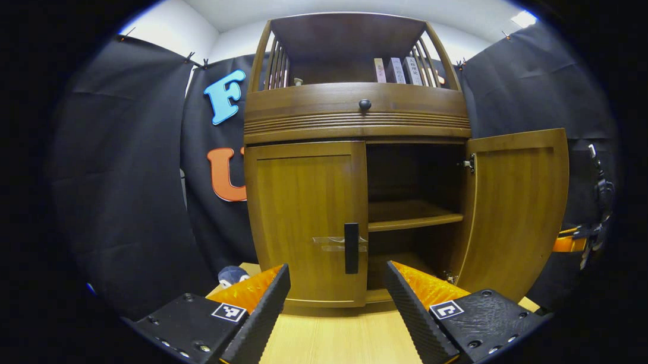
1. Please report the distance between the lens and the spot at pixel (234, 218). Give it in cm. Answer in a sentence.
The range from the camera to the spot at pixel (234, 218) is 86.2 centimetres.
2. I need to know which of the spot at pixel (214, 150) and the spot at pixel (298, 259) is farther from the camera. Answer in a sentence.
Of the spot at pixel (214, 150) and the spot at pixel (298, 259), the camera is farther from the spot at pixel (214, 150).
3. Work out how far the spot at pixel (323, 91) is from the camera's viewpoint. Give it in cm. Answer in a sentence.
In this image, the depth of the spot at pixel (323, 91) is roughly 37.0 centimetres.
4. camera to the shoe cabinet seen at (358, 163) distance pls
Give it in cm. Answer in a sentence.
The depth of the shoe cabinet seen at (358, 163) is 37.6 centimetres.
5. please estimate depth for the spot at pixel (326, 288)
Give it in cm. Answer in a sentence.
From where the picture was taken, the spot at pixel (326, 288) is about 40.7 centimetres away.
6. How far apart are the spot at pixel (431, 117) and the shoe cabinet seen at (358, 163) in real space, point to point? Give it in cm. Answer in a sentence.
Going straight from the spot at pixel (431, 117) to the shoe cabinet seen at (358, 163) covers 21.0 centimetres.
